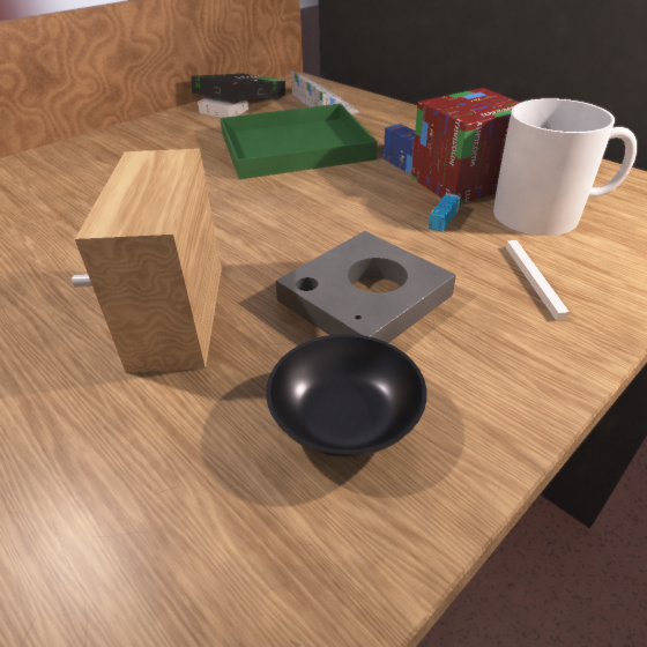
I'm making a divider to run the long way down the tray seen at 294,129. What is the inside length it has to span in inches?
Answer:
7.0 in
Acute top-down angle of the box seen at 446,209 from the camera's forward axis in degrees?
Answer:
30°
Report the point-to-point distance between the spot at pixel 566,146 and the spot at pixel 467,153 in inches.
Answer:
4.2 in
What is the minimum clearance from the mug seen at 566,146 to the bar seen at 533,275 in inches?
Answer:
1.3 in
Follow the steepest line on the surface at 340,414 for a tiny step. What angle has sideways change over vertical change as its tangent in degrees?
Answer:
90°
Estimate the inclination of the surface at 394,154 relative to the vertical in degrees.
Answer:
0°
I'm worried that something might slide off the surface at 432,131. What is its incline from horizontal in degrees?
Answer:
90°
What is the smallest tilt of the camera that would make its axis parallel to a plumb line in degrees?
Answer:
49°
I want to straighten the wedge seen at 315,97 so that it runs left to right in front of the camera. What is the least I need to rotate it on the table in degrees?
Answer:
67°
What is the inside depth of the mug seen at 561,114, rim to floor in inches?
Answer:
4.1 in
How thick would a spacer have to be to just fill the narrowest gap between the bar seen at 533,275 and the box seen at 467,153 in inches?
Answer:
3.8 in
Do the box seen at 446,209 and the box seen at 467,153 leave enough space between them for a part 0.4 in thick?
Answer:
no
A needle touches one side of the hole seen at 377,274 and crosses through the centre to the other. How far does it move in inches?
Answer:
2.1 in
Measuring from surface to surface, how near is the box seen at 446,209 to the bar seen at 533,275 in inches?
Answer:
2.6 in
